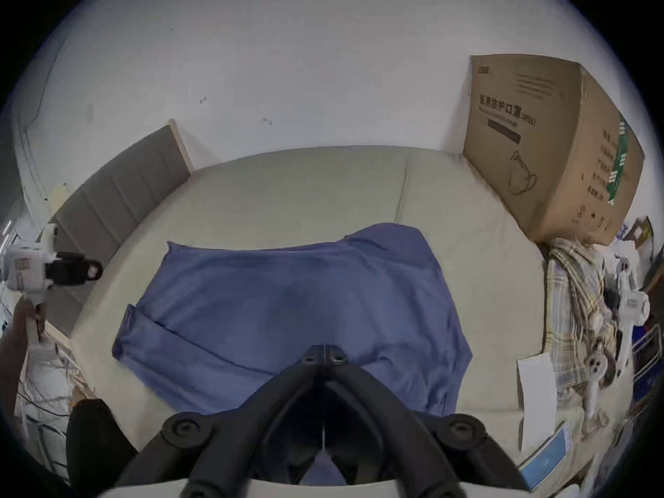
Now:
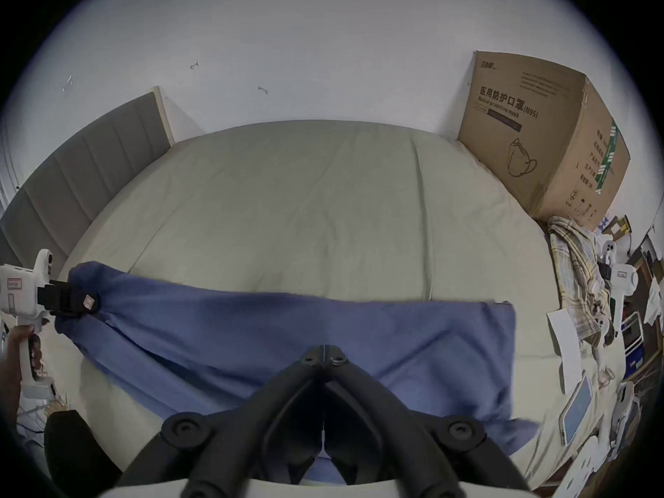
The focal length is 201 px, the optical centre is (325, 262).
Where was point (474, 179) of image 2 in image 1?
[466, 203]
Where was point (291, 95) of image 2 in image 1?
[294, 124]
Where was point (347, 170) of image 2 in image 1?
[329, 208]
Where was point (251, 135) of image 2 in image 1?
[258, 168]
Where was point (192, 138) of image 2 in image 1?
[210, 166]
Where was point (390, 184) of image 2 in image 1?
[365, 221]
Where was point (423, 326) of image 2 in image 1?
hidden
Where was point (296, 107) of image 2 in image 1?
[300, 135]
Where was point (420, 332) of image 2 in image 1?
hidden
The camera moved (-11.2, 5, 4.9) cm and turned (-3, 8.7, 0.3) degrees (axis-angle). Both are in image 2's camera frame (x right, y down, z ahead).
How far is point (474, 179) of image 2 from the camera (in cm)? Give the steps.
In image 1: (466, 203)
Lens distortion: too large to triangulate
Depth ≈ 43.8 cm
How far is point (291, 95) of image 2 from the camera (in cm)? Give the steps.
In image 1: (294, 124)
Lens distortion: too large to triangulate
Depth ≈ 66.8 cm
